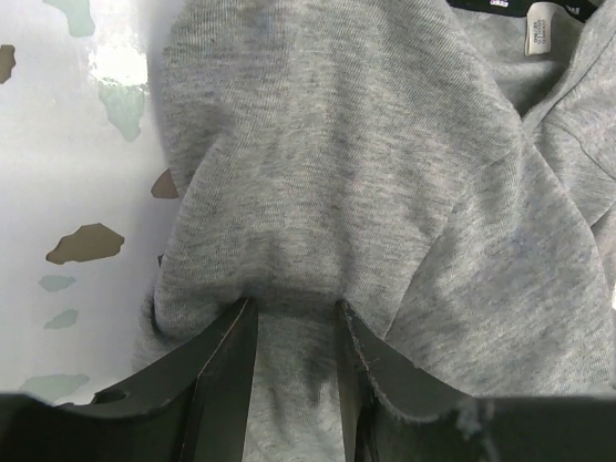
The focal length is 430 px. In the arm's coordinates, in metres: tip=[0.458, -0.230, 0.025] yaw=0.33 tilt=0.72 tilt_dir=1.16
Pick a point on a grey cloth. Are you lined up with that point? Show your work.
Grey cloth: pixel (373, 152)
Going straight down, the gripper lands at: (294, 307)
Error right in the image ≈ 0.021 m
Error up in the image ≈ 0.053 m
Image right, in the arm's axes = (cos(yaw), sin(yaw)) = (cos(0.33), sin(0.33)) = (0.946, 0.324)
Image up, in the arm's axes = (-sin(yaw), cos(yaw)) = (-0.324, 0.946)
Move = error right · image right + error up · image up = 0.021 · (0.946, 0.324) + 0.053 · (-0.324, 0.946) = (0.003, 0.057) m
Target = tip + move = (0.458, -0.230) + (0.003, 0.057) = (0.461, -0.173) m
Length of the move = √(0.003² + 0.057²) = 0.057 m
Lined up (within 0.02 m)? 0.057 ≥ 0.02, so no
